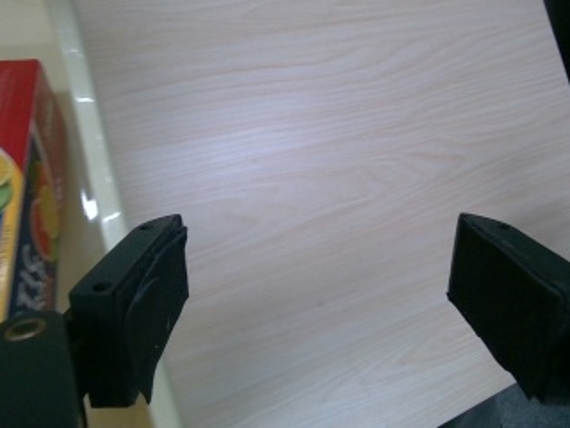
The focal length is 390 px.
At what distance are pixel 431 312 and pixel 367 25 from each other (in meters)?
0.30

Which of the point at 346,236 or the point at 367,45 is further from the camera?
the point at 367,45

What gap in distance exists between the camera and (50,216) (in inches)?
8.97

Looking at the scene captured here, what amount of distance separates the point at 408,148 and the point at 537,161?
178mm

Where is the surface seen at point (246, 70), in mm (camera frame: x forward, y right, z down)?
(348, -35, -129)

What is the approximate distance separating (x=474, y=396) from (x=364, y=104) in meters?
0.32

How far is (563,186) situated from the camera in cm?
46.1

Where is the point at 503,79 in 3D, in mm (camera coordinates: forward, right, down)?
(445, 252, -155)

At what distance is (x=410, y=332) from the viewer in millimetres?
373

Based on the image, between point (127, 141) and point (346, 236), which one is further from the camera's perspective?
point (346, 236)

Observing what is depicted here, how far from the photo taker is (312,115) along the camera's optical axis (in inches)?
14.29

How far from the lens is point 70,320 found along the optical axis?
0.217 feet

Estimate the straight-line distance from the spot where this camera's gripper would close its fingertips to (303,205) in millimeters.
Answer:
238

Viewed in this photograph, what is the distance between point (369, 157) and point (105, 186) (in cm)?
27.1

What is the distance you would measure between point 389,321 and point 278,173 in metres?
0.17

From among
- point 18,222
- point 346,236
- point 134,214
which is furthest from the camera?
point 346,236

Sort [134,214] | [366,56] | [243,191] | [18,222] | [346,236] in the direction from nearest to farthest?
[18,222]
[134,214]
[243,191]
[346,236]
[366,56]

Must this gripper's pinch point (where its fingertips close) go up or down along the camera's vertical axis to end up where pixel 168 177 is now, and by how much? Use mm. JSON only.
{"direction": "up", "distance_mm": 38}

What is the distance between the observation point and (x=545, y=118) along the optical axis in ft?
1.52

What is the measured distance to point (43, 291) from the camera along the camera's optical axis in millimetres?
198

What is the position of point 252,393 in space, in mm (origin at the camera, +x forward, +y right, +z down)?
(320, -27, 149)

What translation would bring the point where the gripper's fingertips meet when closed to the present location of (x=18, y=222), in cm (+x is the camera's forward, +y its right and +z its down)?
(5.9, -12.9, -0.4)

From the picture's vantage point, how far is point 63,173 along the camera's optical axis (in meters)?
0.27

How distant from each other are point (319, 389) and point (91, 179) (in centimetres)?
26.9

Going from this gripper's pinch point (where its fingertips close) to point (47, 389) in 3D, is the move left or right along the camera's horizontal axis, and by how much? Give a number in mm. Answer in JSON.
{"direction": "left", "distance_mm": 40}

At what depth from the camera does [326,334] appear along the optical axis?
1.133 ft

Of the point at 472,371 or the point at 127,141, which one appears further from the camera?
the point at 472,371
